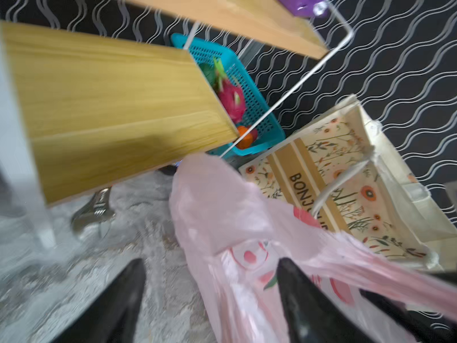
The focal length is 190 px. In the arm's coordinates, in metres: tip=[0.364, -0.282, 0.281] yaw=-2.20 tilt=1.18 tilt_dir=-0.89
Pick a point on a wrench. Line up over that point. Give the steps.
Wrench: at (94, 208)
Going straight down, the gripper lands at: (145, 291)
Error right in the image ≈ -0.061 m
Error up in the image ≈ 0.114 m
Image right, in the arm's axes = (cos(yaw), sin(yaw)) = (cos(-2.20), sin(-2.20)) = (-0.589, -0.808)
Image up, in the arm's axes = (-sin(yaw), cos(yaw)) = (0.808, -0.589)
Move = error right * image right + error up * image up = -0.061 * (-0.589, -0.808) + 0.114 * (0.808, -0.589) = (0.128, -0.018) m
New position = tip + move = (0.364, -0.282) + (0.128, -0.018) = (0.492, -0.300) m
Distance to move = sqrt(0.128^2 + (-0.018)^2) = 0.129 m
Lined up already (within 0.02 m)? 0.129 >= 0.02, so no
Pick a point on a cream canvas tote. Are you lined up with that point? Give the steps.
Cream canvas tote: at (344, 178)
Going straight down, the gripper lands at: (145, 291)
Error right in the image ≈ 0.320 m
Error up in the image ≈ 0.174 m
Image right, in the arm's axes = (cos(yaw), sin(yaw)) = (cos(-2.20), sin(-2.20)) = (-0.589, -0.808)
Image up, in the arm's axes = (-sin(yaw), cos(yaw)) = (0.808, -0.589)
Move = error right * image right + error up * image up = 0.320 * (-0.589, -0.808) + 0.174 * (0.808, -0.589) = (-0.048, -0.361) m
New position = tip + move = (0.364, -0.282) + (-0.048, -0.361) = (0.316, -0.643) m
Distance to move = sqrt((-0.048)^2 + (-0.361)^2) = 0.364 m
Lined up (within 0.02 m)? 0.364 >= 0.02, so no
